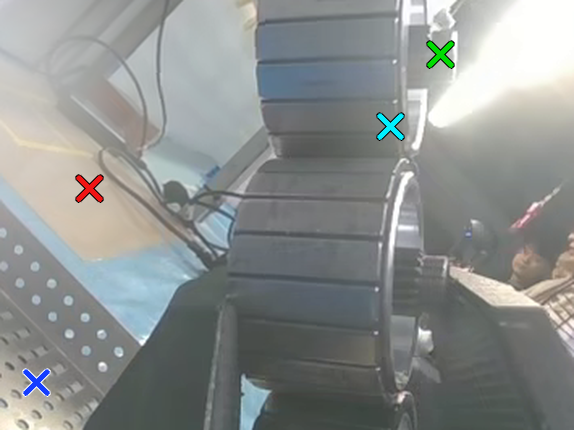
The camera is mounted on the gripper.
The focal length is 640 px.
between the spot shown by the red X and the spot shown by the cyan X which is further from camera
the spot shown by the red X

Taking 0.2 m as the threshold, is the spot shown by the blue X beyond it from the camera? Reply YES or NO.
YES

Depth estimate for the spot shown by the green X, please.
0.118 m

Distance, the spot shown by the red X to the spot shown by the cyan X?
0.628 m

